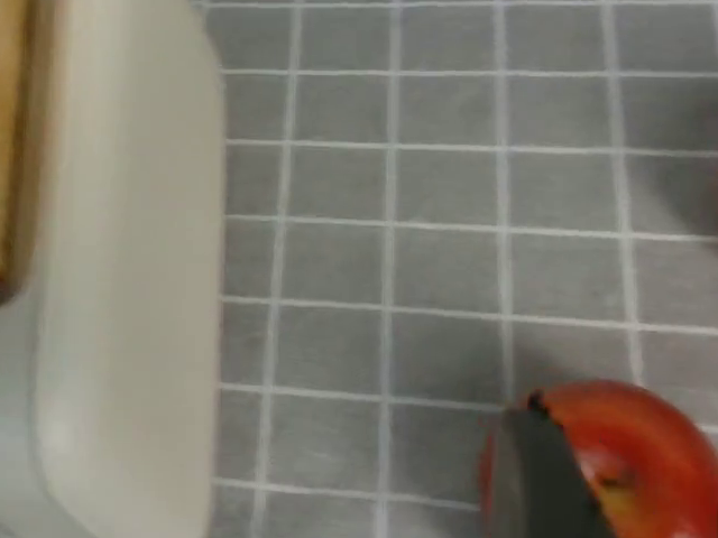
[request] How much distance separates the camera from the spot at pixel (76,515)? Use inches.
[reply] 11.1 in
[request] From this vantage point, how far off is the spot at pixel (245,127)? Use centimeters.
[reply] 48.5 cm
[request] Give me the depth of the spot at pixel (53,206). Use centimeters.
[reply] 28.3 cm
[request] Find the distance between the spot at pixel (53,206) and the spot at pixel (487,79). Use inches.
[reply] 10.2 in
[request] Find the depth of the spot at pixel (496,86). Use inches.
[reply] 19.0 in
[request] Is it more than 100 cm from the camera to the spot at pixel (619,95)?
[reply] No
